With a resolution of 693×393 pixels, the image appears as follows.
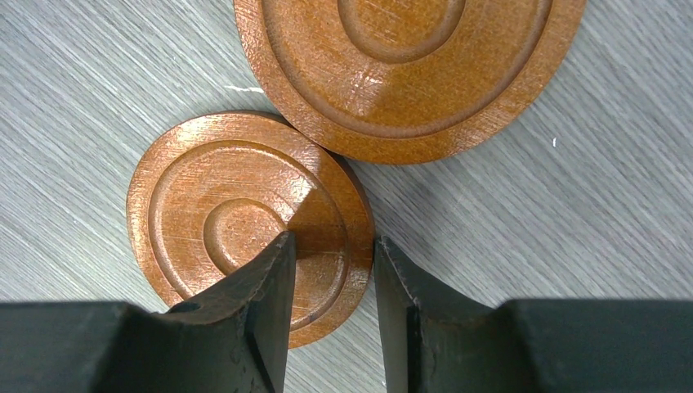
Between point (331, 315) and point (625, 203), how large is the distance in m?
0.122

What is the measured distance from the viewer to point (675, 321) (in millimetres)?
33

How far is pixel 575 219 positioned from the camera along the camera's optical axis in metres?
0.134

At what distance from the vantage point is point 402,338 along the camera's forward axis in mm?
81

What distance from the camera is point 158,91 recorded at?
0.145 m

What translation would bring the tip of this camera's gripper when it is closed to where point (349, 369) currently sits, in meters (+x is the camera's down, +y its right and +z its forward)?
(0.066, 0.007, 0.026)

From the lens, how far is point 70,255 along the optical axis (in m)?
0.181

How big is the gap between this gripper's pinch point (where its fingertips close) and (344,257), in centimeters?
0.8

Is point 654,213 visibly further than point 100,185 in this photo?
No

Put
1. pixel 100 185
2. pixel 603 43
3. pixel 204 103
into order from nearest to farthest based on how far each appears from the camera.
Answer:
pixel 603 43
pixel 204 103
pixel 100 185

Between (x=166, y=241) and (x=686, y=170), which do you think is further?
(x=166, y=241)

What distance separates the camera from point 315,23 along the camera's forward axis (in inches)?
4.74

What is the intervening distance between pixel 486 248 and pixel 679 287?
74 millimetres

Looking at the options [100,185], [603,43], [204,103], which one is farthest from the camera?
[100,185]

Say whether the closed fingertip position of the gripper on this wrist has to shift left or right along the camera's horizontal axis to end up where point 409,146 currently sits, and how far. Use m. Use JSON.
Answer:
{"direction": "right", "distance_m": 0.027}

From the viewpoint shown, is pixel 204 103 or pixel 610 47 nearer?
pixel 610 47

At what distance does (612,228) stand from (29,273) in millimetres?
281

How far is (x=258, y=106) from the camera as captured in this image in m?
0.140

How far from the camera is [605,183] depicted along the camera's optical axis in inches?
5.05

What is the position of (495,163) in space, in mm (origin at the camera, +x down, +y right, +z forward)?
(-14, 58, 133)

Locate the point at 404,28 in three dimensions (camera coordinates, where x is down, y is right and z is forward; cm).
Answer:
(-5.8, 2.1, 11.8)

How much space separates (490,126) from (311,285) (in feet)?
0.306

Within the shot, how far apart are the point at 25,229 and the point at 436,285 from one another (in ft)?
0.683

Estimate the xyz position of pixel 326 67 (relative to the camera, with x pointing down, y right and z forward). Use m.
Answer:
(-0.047, -0.006, 0.124)

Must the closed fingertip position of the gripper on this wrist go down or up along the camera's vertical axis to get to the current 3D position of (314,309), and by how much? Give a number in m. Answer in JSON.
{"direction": "down", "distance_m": 0.029}

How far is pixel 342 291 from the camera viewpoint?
0.489 ft

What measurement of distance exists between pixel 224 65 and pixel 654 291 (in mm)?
191
